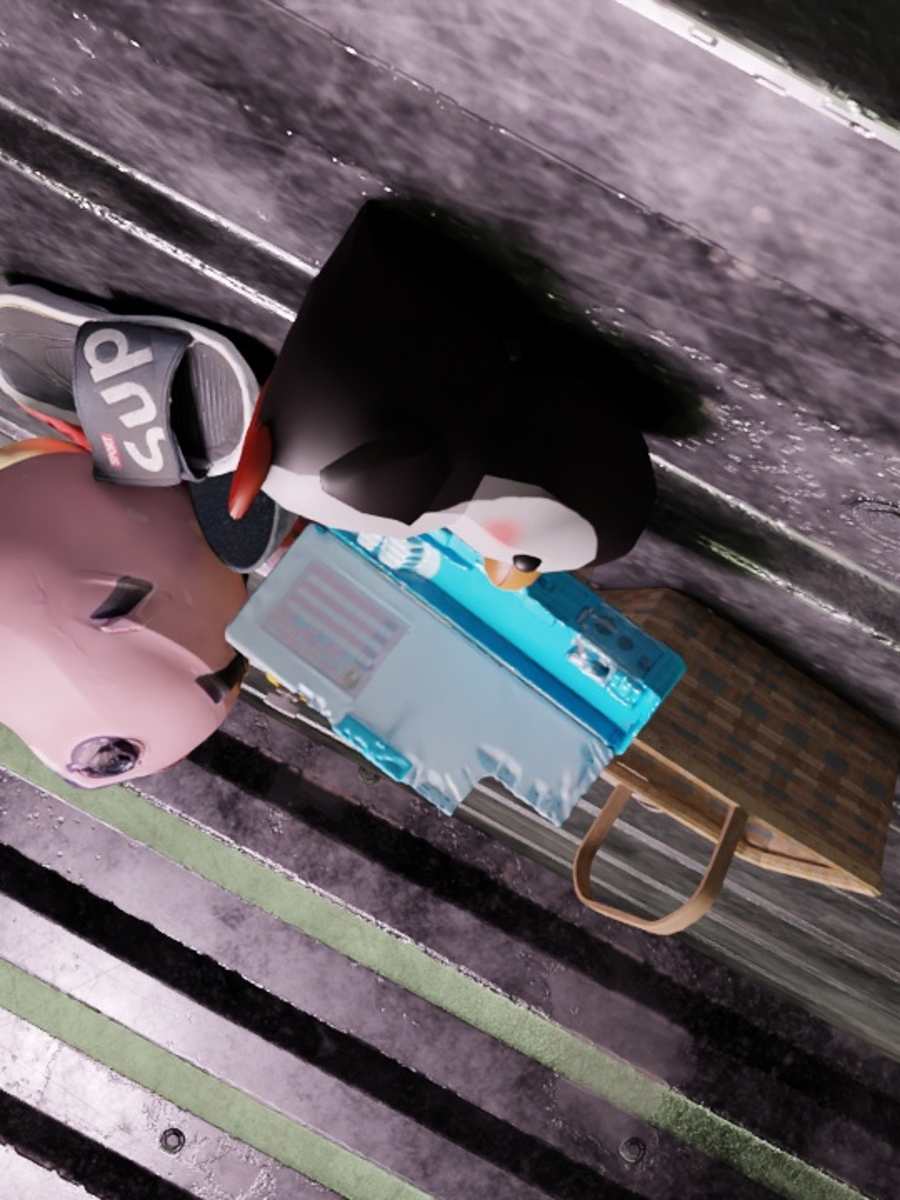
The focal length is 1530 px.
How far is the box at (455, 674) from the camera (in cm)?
85.9
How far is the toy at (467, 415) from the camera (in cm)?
69.3
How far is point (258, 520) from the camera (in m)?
0.974
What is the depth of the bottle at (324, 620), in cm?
110.1
